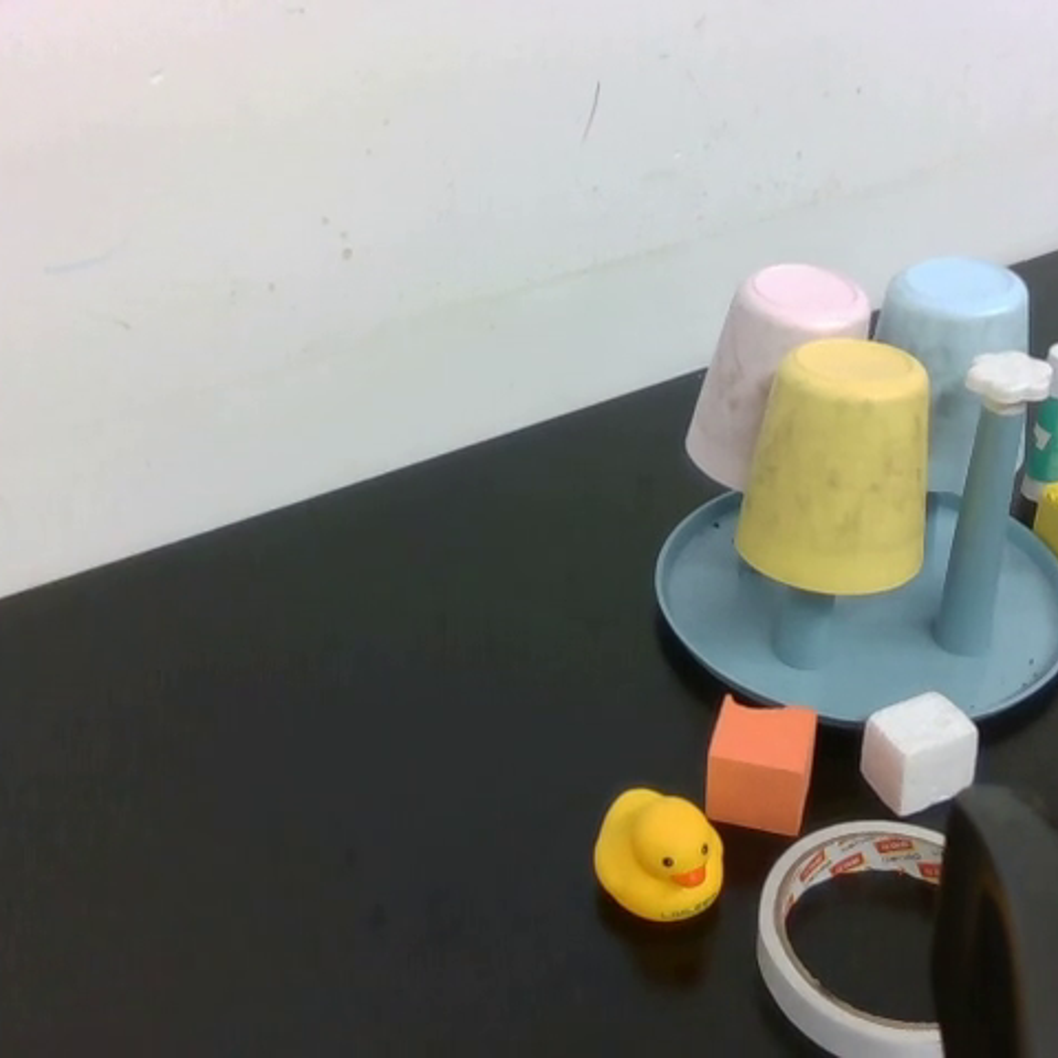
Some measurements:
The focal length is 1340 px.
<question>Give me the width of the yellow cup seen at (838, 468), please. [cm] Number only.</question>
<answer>6.9</answer>
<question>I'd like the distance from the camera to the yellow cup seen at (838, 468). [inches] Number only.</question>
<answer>20.7</answer>
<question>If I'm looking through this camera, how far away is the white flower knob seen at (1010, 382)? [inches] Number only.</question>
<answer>21.3</answer>
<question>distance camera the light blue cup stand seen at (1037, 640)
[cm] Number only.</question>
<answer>63.3</answer>
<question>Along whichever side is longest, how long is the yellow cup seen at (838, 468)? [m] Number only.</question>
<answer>0.102</answer>
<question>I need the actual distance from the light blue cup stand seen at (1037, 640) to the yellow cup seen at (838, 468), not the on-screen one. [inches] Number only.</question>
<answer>6.9</answer>
